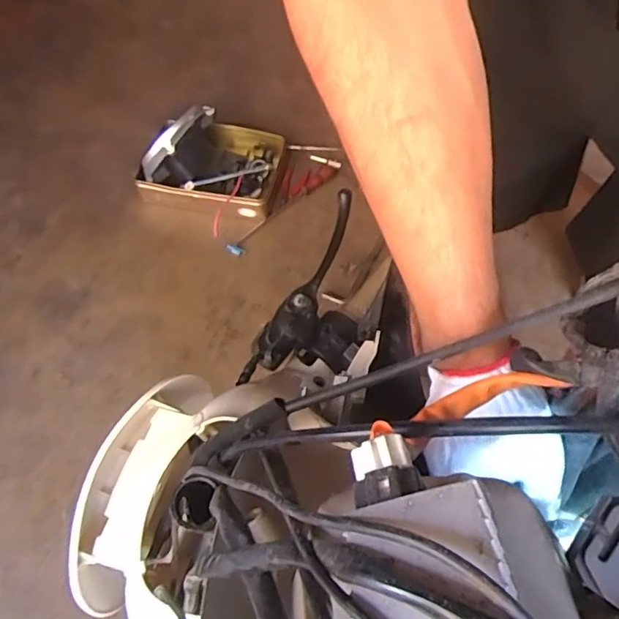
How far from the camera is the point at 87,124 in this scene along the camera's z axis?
1547 millimetres

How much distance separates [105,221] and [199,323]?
40.0 centimetres

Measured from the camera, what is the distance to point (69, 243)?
1.281 meters

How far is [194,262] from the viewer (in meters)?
1.206

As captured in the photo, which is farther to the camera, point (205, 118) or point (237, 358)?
point (205, 118)

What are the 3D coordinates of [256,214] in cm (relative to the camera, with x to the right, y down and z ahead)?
(-11.9, -21.4, 124.5)

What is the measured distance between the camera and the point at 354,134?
11.26 inches

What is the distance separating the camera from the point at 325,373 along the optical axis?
1.810 ft

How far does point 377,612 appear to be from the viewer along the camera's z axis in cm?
14.9

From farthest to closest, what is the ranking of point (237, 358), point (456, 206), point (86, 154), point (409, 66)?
point (86, 154) > point (237, 358) > point (456, 206) > point (409, 66)

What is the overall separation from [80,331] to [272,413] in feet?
2.930

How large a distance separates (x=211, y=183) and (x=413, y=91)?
1.058 m

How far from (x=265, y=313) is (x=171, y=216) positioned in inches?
13.25

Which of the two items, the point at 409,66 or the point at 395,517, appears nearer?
the point at 395,517

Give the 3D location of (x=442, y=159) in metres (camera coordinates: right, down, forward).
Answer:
(0.069, -0.077, 0.287)

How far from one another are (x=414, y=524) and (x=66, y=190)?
1414 millimetres

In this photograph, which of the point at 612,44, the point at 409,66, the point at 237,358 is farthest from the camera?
the point at 237,358

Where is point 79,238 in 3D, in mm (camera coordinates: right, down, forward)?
(-534, -166, 1288)

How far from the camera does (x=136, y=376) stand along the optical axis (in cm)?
108.0

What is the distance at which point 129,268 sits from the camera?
48.03 inches

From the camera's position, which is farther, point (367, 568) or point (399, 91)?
point (399, 91)

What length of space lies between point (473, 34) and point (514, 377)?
0.587 ft

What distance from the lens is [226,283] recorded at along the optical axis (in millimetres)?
1171
